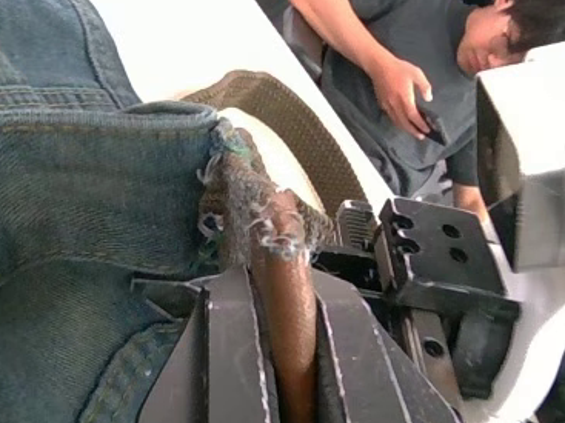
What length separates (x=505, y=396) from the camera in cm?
16.6

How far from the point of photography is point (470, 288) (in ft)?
0.550

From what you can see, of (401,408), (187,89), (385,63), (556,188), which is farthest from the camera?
(385,63)

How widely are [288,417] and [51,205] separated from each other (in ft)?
0.325

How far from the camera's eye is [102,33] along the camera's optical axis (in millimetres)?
289

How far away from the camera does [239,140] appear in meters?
0.142

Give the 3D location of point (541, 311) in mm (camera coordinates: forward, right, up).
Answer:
(161, 66, -26)

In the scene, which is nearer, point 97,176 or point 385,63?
point 97,176

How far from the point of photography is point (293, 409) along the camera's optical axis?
0.235ft

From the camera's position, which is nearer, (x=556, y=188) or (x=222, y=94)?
(x=556, y=188)

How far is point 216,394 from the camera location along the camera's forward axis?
0.210 feet

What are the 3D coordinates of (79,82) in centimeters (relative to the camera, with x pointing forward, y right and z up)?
(25.3, -8.6, 5.5)

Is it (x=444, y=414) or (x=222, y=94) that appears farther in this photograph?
(x=222, y=94)

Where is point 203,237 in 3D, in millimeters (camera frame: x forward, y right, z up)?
(165, -22, -7)

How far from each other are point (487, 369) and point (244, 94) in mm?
253

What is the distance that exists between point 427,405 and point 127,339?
112 millimetres

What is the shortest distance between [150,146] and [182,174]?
1.1cm

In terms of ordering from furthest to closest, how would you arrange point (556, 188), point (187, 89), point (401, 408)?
point (187, 89) → point (556, 188) → point (401, 408)

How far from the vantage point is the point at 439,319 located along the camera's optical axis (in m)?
0.172

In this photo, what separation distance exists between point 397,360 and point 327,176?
0.368 m

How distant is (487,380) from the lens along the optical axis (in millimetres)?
171

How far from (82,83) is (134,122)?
12.8 centimetres

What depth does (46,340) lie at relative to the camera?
0.145m
